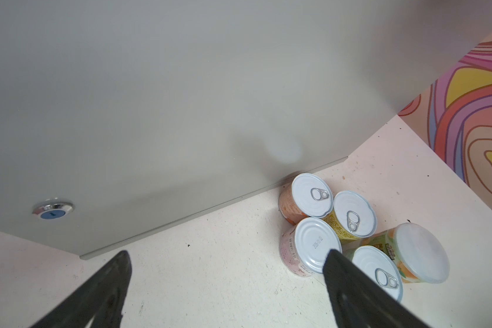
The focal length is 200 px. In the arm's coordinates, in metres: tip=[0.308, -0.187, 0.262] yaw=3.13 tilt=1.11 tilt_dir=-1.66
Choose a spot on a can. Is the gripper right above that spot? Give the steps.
Can: pixel (306, 243)
Spot straight below the gripper: (197, 292)
Gap right in the image ≈ 0.155 m
Gap up in the image ≈ 0.054 m
Image right, in the arm's axes = (cos(yaw), sin(yaw)) = (cos(3.13), sin(3.13)) = (-1.000, 0.012)
Image up, in the arm's axes = (-sin(yaw), cos(yaw)) = (-0.012, -1.000)
Move = gap right × image right + gap up × image up = 0.155 × (-1.000, 0.012) + 0.054 × (-0.012, -1.000) = (-0.156, -0.052) m
Goal = tip + move = (0.308, -0.187) + (-0.156, -0.052) = (0.152, -0.239) m
Length of the move = √((-0.156)² + (-0.052)²) = 0.164 m
Lined up (within 0.02 m)? 0.164 ≥ 0.02, so no
